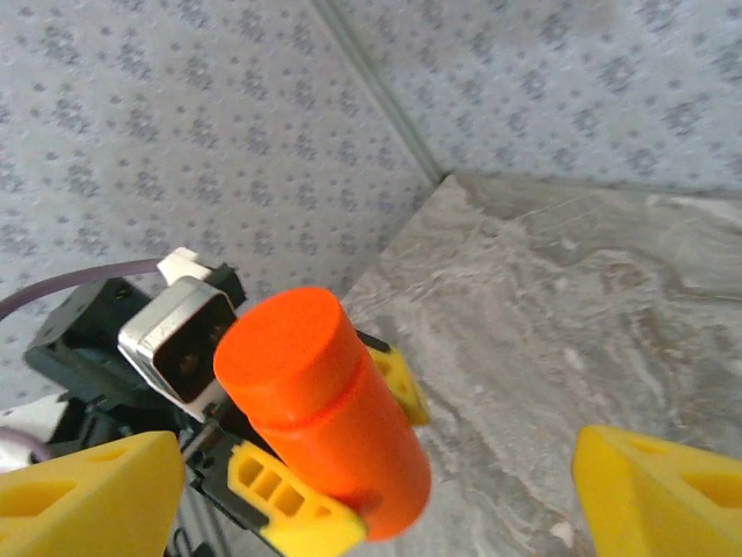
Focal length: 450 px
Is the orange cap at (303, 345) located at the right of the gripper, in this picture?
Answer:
no
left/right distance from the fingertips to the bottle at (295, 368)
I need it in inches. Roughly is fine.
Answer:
1 inch to the left
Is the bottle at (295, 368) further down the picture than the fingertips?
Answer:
no
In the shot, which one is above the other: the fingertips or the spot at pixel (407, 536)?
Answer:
the fingertips
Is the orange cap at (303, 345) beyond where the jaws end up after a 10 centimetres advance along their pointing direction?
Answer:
no
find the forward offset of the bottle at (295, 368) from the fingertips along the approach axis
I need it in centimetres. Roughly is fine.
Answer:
5 centimetres
